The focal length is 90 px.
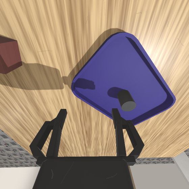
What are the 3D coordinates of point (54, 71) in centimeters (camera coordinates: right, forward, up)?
(-7.6, 16.6, 4.4)

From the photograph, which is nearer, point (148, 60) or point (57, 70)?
point (148, 60)

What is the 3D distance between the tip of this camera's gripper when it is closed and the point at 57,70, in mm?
97

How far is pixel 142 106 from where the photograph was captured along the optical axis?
0.225 m

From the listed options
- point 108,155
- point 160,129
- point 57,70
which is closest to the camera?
point 57,70

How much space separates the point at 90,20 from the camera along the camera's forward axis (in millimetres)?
122

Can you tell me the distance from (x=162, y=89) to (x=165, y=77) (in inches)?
1.06

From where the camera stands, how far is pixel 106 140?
340 mm

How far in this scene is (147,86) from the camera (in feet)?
0.615

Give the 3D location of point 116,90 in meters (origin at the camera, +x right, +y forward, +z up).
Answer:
(0.047, 0.192, 0.009)

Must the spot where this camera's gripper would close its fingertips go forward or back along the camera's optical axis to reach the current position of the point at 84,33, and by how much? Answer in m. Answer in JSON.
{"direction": "back", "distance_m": 0.018}

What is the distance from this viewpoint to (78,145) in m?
0.363

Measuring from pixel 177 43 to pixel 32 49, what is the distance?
0.235m

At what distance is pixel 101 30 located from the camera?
129mm

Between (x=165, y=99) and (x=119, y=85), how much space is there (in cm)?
12.6

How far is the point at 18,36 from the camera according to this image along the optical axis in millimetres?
132

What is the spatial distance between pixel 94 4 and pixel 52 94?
6.79 inches

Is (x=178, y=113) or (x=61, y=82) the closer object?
(x=61, y=82)

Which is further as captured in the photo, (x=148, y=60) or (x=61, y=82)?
(x=61, y=82)

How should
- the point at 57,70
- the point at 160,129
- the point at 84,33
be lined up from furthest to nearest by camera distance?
the point at 160,129 → the point at 57,70 → the point at 84,33

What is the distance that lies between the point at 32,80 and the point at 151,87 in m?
0.250

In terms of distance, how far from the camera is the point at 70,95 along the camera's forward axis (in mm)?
202

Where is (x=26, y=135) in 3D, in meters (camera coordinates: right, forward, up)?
(-0.240, 0.309, -0.147)

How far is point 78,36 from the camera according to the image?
0.438 ft

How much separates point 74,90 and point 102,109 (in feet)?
0.285

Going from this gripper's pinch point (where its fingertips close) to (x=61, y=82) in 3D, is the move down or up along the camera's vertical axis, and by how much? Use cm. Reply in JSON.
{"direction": "up", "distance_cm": 5.3}

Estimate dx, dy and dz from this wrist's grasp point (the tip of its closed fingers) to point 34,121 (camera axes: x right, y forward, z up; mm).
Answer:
(-170, 109, -52)
